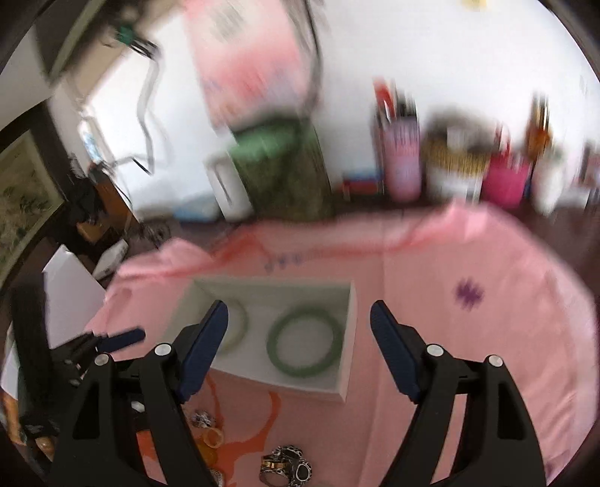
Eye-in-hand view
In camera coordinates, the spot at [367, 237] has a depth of 10.6 inches.
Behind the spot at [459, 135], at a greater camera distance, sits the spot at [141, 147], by 7.9 inches.
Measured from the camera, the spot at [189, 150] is 16.5 inches away.
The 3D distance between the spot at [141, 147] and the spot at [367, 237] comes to 21.1 inches.
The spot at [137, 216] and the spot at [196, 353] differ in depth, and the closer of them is the spot at [196, 353].
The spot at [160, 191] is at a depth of 20.3 inches.
